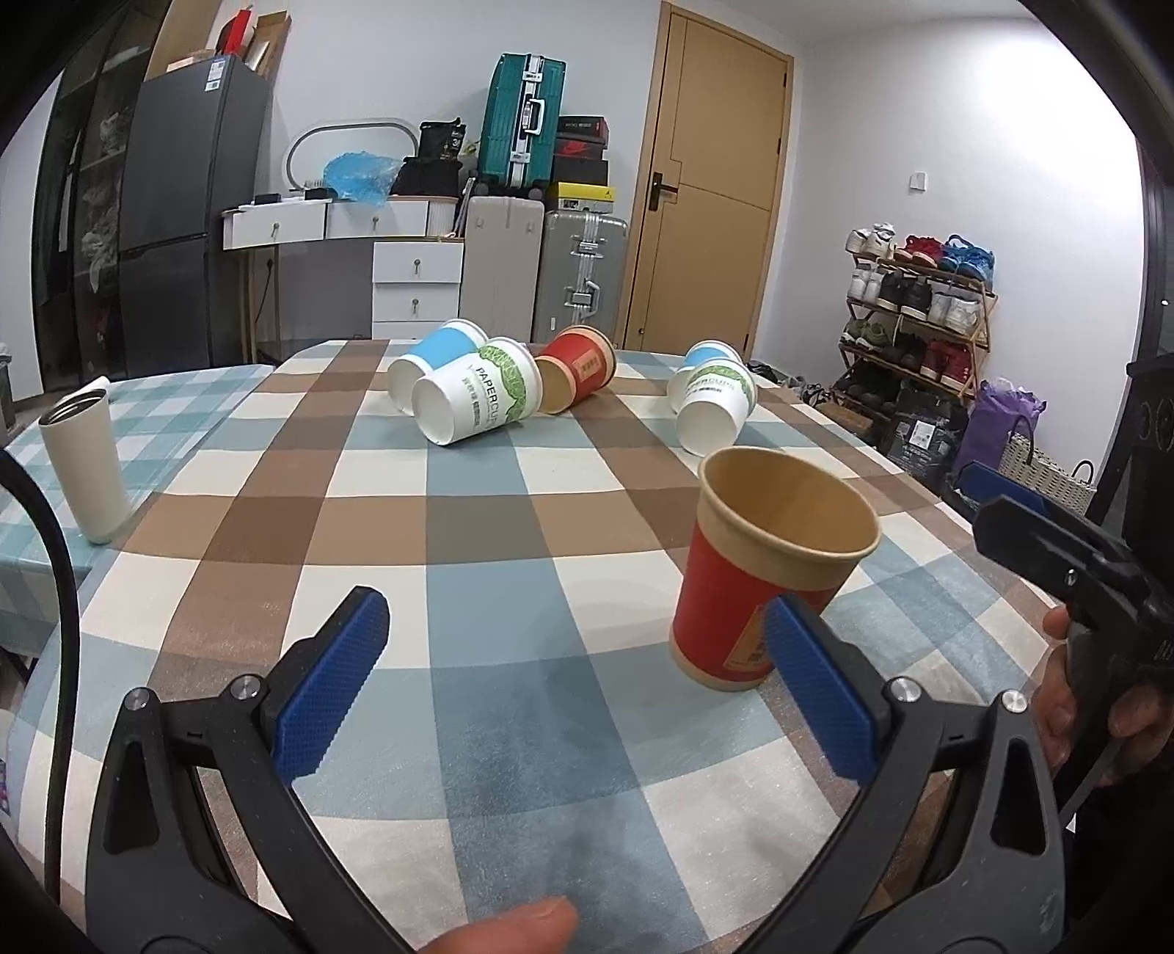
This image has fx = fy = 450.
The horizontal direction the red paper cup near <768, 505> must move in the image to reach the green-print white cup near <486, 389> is left.
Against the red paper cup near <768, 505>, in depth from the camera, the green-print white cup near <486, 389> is farther.
